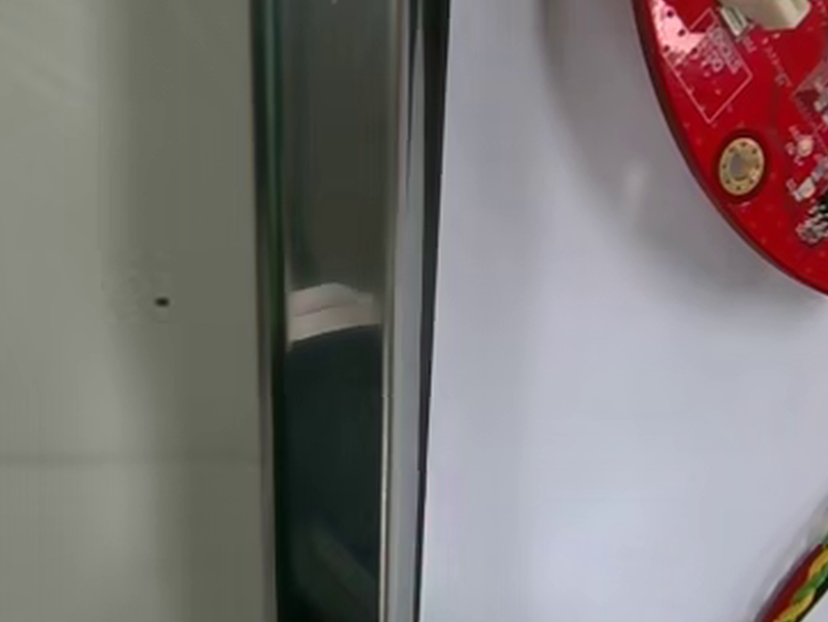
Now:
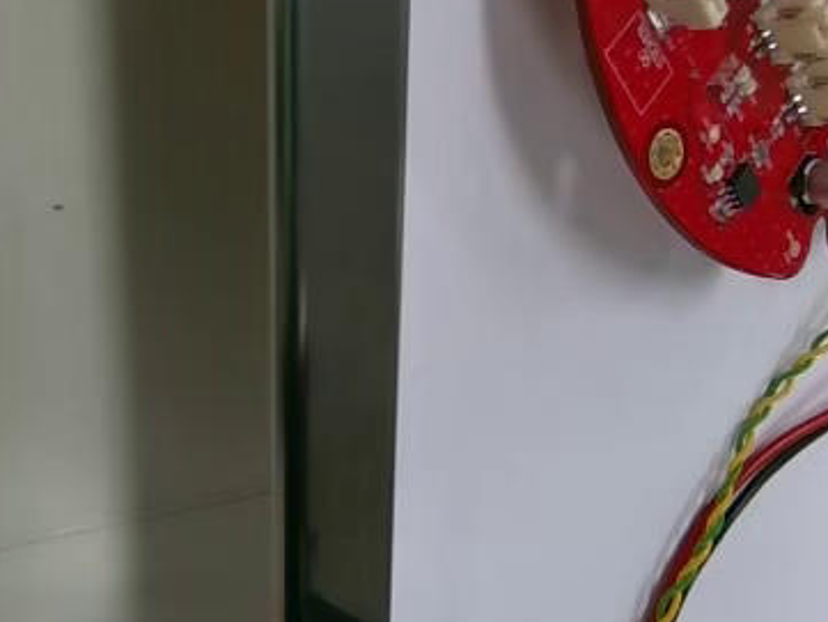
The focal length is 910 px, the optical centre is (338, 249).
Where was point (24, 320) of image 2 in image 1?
out of view
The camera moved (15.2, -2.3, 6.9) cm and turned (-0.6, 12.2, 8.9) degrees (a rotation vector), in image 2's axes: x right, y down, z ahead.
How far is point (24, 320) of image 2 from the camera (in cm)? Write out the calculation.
Same point in image 1: out of view, so can't triangulate
Depth ≈ 10.7 cm
